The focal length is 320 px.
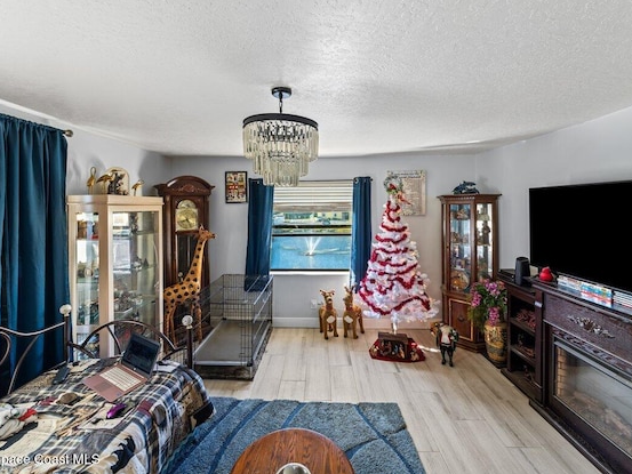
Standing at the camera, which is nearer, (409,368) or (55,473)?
(55,473)

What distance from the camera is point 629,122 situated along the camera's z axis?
2347 millimetres

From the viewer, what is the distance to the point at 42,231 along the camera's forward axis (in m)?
2.33

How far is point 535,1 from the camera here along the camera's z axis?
1154 millimetres

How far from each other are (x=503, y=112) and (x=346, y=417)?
2.61 metres

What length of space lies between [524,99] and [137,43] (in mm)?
2279

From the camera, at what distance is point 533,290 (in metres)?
2.84

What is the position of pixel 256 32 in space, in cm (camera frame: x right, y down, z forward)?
(-24, -83, 132)

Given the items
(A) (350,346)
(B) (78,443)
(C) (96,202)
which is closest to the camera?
(B) (78,443)

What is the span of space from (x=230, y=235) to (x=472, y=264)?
3168 mm

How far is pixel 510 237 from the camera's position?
3708mm

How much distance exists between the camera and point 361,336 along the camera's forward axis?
169 inches

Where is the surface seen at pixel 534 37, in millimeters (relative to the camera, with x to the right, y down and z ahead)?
(918, -842, 1384)

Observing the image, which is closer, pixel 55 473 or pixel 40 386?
pixel 55 473

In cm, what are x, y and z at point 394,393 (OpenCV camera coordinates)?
(71, 141, 293)

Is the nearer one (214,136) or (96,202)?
(96,202)

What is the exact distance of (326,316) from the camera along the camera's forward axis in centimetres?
422

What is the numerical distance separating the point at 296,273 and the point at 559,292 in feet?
9.88

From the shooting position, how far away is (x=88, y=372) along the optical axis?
2.17m

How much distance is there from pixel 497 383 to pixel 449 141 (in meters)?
2.44

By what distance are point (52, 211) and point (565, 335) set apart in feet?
13.1

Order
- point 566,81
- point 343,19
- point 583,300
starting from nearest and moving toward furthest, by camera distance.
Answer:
point 343,19, point 566,81, point 583,300

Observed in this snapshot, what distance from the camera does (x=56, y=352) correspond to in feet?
7.99
